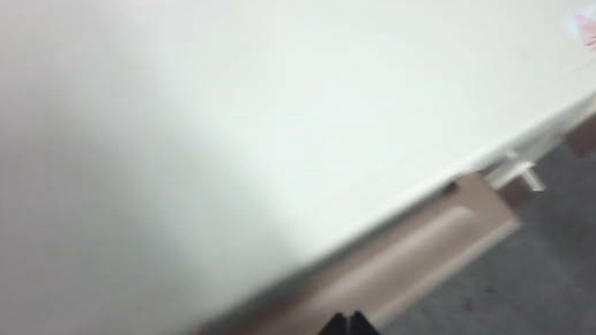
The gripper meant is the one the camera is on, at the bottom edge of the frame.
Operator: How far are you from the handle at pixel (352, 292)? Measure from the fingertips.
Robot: 45 mm.
